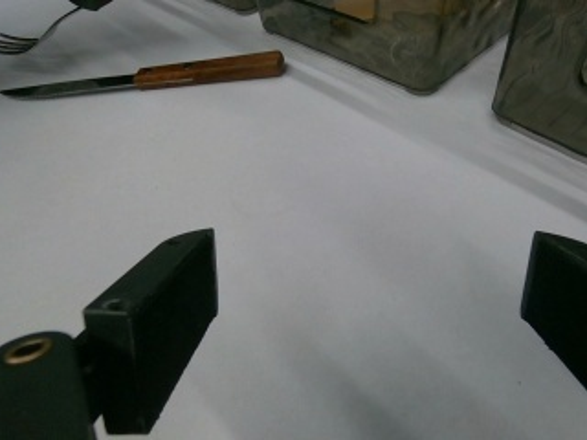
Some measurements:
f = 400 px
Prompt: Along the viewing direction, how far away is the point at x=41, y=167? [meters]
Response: Approx. 0.239 m

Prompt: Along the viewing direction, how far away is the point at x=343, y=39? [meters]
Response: Approx. 0.232 m

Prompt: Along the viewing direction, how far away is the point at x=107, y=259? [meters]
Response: Approx. 0.185 m

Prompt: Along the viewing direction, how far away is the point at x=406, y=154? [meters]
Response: Approx. 0.188 m

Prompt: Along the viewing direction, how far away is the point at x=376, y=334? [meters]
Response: Approx. 0.137 m

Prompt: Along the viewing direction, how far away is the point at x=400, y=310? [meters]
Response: Approx. 0.140 m

